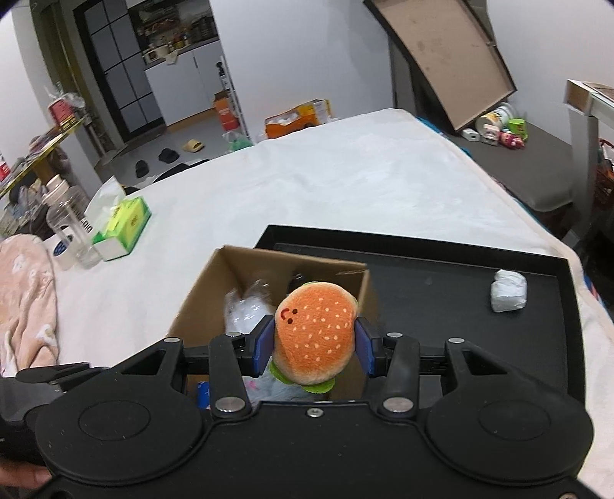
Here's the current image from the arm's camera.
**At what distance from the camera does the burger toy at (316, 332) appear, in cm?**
12.6 centimetres, roughly.

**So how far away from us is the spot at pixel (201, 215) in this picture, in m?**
About 0.526 metres.

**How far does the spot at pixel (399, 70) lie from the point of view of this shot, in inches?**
Somewhere near 54.2 inches.

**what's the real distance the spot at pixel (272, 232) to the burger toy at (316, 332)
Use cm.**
Around 28.9 centimetres.

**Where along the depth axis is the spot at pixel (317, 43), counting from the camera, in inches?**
It's roughly 48.9 inches from the lens.

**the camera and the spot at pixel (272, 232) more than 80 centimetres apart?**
no

